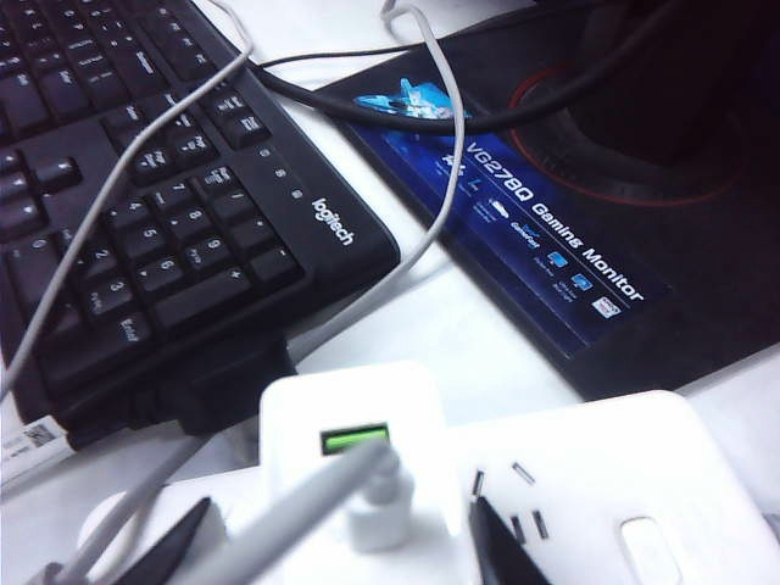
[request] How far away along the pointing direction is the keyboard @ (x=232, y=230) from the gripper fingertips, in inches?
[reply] 5.6 inches
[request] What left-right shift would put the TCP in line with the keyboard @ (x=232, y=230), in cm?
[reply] Left: 6.2 centimeters
